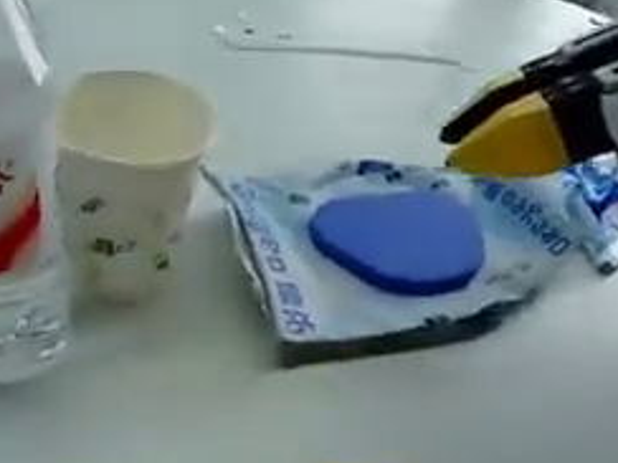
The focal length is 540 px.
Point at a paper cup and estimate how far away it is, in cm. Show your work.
Pixel: (135, 132)
Edge pixels: (84, 290), (151, 74)
Span in pixels = √((151 - 84)² + (290 - 74)²) = 226 px
Actual span ≈ 9.5 cm
Distance = focal length × actual span / span in pixels = 540 × 9.5 / 226 = 22.7 cm
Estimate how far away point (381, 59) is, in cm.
49.5
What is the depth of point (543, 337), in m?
0.25
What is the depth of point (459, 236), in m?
0.28
